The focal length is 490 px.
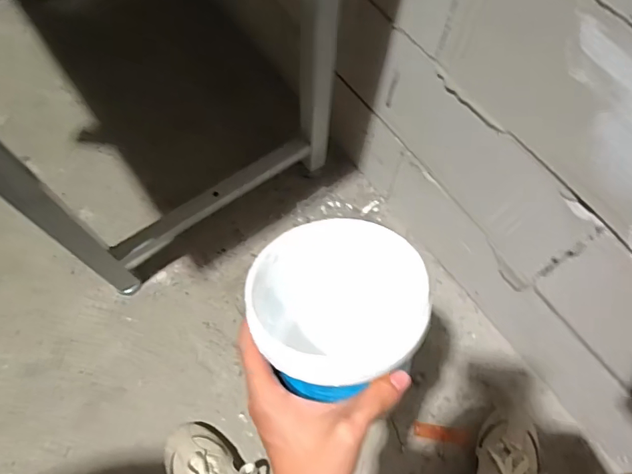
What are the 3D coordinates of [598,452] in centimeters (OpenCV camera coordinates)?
(48.4, 37.0, 83.1)

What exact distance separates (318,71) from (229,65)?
26.42 inches

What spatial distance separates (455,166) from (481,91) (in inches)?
5.94

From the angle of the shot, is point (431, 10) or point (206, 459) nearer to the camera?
point (431, 10)

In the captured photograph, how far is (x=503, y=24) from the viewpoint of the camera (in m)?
0.52

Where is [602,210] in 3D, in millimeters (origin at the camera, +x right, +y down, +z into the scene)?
(322, -30, 545)

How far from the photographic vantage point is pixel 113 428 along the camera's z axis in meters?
0.82

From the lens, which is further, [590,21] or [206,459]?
[206,459]

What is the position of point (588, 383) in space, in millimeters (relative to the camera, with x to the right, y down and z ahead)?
(427, 230, 761)

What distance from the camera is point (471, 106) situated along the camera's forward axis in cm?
63.0

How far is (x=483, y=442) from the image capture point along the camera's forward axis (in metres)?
0.79

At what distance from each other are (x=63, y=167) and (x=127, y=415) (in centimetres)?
49.9

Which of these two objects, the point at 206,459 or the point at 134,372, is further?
the point at 134,372

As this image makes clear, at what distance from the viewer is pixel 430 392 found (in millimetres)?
857

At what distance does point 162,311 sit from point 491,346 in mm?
598

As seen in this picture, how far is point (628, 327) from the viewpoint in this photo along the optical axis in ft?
2.10

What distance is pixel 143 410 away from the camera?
830 millimetres

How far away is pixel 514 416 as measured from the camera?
0.81 m

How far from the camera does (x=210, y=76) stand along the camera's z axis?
1277mm

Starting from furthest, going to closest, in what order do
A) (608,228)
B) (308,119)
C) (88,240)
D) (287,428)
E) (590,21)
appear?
(308,119) > (88,240) > (608,228) > (590,21) > (287,428)

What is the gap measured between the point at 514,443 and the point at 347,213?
496mm

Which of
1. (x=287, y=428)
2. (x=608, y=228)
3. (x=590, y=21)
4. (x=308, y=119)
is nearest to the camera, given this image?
(x=287, y=428)

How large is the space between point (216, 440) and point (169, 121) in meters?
0.72
